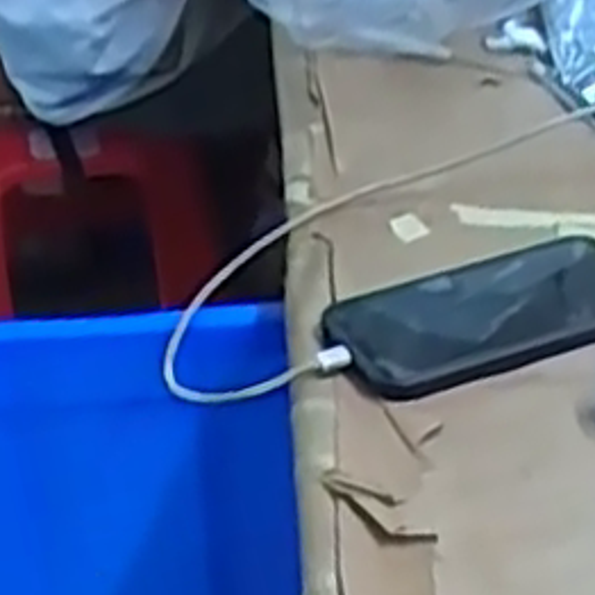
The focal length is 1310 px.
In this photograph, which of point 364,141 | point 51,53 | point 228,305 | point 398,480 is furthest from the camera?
point 51,53

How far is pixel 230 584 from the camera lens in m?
0.858

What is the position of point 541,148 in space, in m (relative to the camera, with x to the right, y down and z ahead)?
(0.136, -0.082, 0.769)

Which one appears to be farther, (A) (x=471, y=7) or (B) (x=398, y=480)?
(A) (x=471, y=7)

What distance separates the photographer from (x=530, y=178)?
0.767 m

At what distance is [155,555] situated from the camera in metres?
0.857

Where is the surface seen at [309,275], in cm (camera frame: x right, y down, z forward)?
(0.7, -1.2, 72.9)

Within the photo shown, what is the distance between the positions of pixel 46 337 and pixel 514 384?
28.0 cm

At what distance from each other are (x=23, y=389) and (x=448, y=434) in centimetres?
29.9

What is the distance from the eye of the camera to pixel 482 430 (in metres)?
0.617

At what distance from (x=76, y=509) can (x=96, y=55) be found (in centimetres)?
68.5

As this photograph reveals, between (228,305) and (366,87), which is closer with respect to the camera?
(228,305)

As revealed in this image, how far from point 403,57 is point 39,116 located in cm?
67.2

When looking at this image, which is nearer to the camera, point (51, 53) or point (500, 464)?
point (500, 464)

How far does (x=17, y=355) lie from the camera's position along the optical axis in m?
0.774

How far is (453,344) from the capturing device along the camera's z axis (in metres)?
0.657

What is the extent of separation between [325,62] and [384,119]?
0.272 ft

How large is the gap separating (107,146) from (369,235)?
804 mm

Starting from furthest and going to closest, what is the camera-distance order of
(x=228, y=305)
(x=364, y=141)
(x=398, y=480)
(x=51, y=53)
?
(x=51, y=53), (x=364, y=141), (x=228, y=305), (x=398, y=480)

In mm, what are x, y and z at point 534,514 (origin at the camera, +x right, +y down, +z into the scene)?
(101, 93, 565)

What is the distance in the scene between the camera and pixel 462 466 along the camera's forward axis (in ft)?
1.952

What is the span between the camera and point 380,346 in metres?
0.647

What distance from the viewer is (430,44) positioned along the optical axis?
3.041ft
